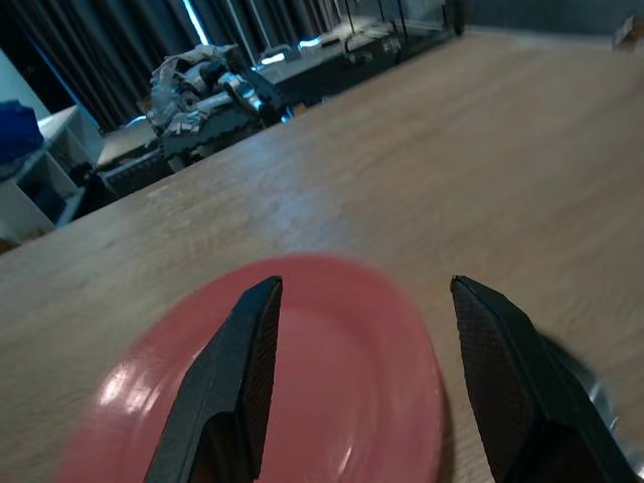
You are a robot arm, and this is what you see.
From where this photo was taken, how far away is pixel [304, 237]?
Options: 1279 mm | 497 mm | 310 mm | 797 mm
310 mm
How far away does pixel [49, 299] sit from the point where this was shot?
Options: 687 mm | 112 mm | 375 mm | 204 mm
375 mm
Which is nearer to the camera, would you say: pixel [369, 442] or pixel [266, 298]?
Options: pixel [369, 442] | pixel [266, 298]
pixel [266, 298]
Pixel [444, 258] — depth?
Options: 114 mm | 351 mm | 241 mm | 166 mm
241 mm
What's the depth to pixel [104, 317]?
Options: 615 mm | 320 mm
320 mm
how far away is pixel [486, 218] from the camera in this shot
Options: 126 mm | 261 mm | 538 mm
261 mm
